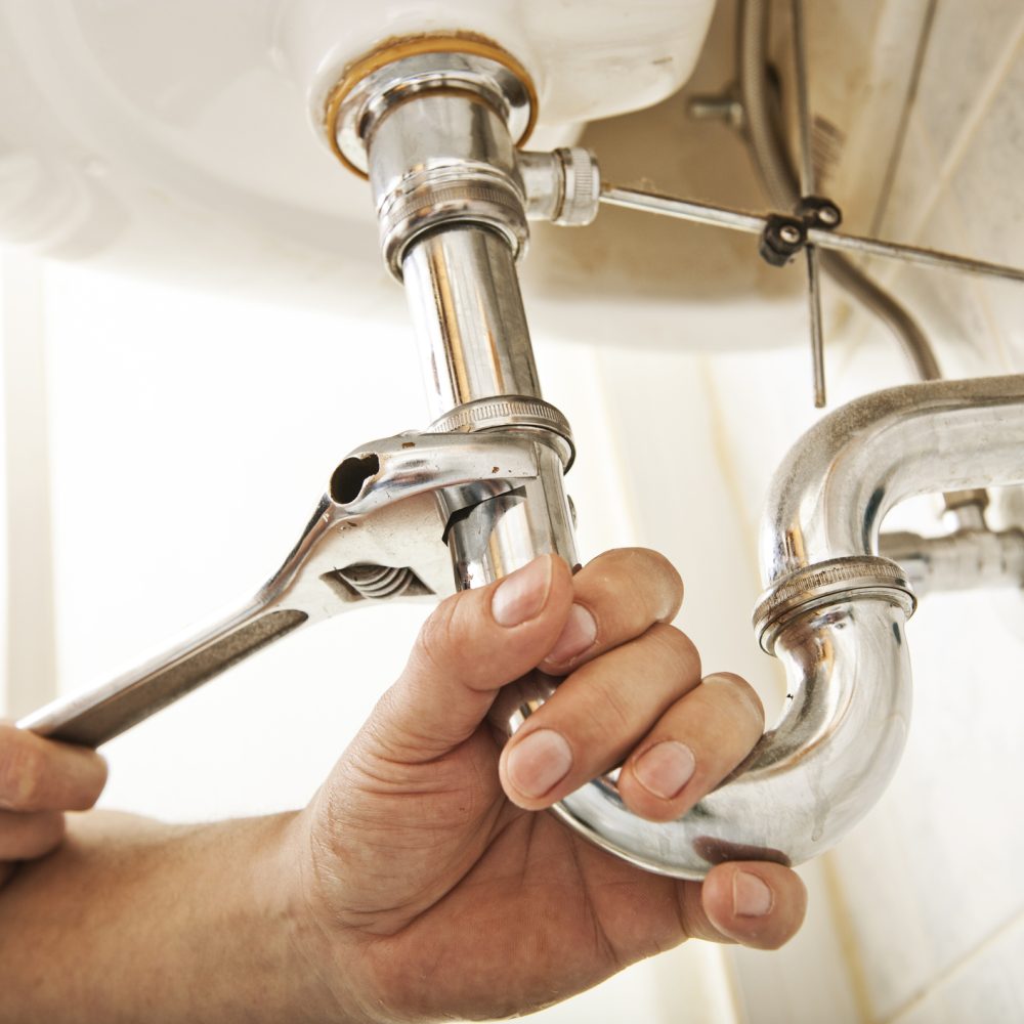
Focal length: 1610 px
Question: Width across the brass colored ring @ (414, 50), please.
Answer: Roughly 55 millimetres

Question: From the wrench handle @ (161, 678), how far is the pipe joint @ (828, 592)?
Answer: Roughly 192 millimetres

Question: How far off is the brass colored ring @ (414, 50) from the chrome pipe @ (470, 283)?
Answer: Roughly 79 millimetres

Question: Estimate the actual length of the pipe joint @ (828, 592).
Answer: Roughly 39 millimetres

